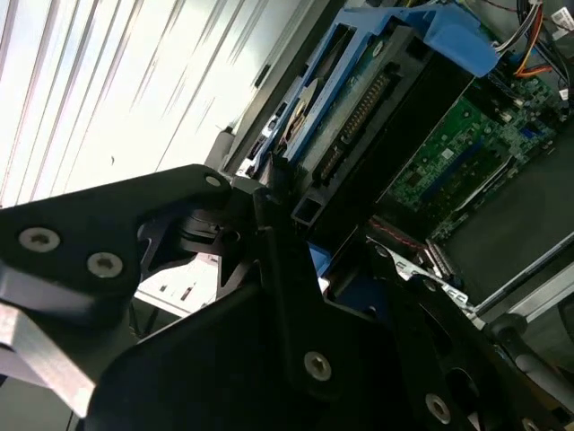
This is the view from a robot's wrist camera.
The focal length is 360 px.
(1) From where this photo was taken, how far away is the surface at <221, 192> (mm)? No need to be exact. Return JSON.
Solution: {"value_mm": 108}
(2) closer to camera: the surface at <374, 85> or the surface at <555, 154>? Return JSON.
Solution: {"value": "surface at <374, 85>"}
(3) What's the depth to the surface at <465, 149> (mm)? No need to be exact. Return JSON.
Solution: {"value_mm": 474}
(4) Find the distance between the surface at <353, 334> and the surface at <465, 149>. Measure in mm. No need to be exact. Return JSON.
Solution: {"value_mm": 465}
(5) Identify the one closer to the camera: the surface at <195, 88> or the surface at <106, 244>. Return JSON.
Solution: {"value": "surface at <106, 244>"}
(6) Is the surface at <353, 334> out past 50 mm from the camera? Return JSON.
Solution: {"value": true}
(7) Quick check: how far is the surface at <555, 154> from the surface at <221, 192> (mm)? No need to be exact. Return JSON.
Solution: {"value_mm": 503}
